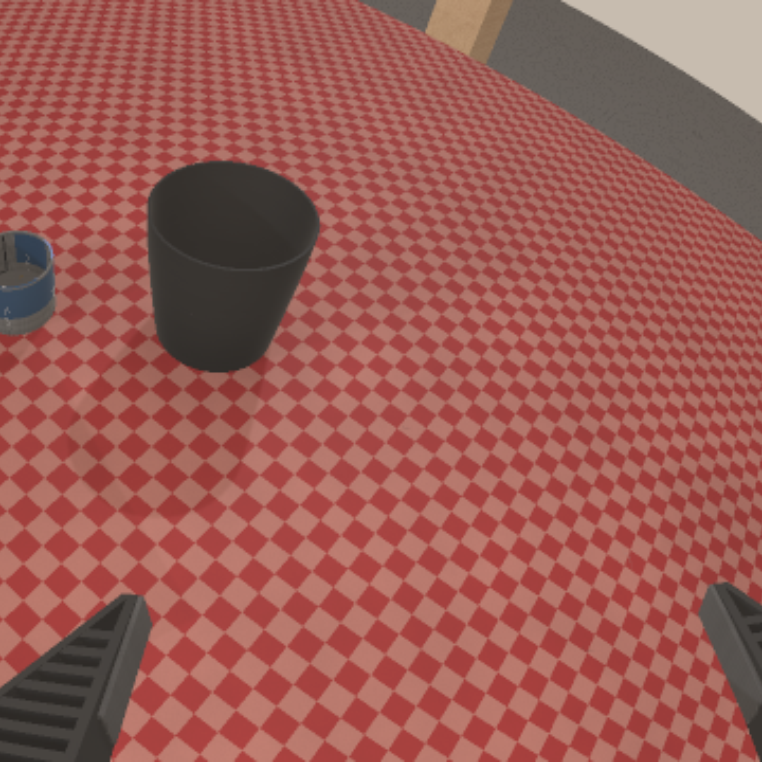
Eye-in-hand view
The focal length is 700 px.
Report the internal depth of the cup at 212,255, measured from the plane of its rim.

61 mm

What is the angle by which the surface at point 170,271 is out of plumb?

5°

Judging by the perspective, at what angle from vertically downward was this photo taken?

42°

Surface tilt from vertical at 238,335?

7°

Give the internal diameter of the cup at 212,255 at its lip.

64 mm

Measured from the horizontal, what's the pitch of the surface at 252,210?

84°

